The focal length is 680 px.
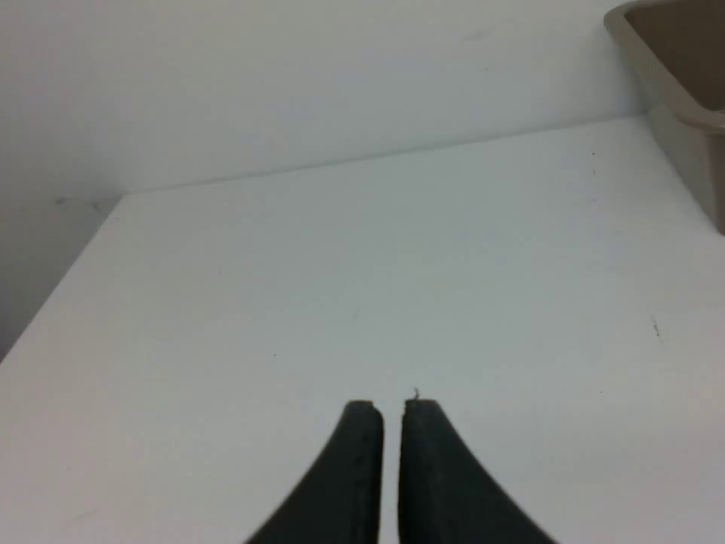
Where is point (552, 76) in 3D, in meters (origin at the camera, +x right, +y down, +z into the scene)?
(0.149, -0.154, 0.537)

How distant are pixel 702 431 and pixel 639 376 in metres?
0.040

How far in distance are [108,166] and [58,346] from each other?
0.692ft

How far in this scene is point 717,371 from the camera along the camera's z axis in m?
0.320

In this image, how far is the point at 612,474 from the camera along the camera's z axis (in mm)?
285

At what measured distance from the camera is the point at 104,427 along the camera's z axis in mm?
366

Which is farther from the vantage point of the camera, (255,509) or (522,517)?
(255,509)

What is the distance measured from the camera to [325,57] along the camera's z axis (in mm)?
534

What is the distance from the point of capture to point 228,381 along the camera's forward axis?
1.240 feet

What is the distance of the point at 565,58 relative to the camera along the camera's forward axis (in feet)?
1.735

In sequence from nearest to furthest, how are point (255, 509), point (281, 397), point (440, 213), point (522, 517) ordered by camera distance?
point (522, 517), point (255, 509), point (281, 397), point (440, 213)

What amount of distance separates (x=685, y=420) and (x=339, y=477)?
10.32 inches

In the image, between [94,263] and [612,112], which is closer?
[94,263]

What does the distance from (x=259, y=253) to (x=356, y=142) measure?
149mm

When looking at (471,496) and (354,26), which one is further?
(354,26)

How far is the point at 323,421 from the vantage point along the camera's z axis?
1.117ft

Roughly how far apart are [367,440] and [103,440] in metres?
0.302

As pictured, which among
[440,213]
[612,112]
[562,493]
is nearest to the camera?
[562,493]

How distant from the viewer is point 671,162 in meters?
0.482

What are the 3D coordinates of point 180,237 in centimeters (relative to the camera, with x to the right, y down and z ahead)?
(-13.8, -2.6, 52.4)

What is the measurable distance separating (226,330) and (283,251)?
85 millimetres

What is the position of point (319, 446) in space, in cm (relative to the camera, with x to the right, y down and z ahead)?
(-2.1, 8.4, 32.8)

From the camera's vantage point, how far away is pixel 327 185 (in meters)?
0.552
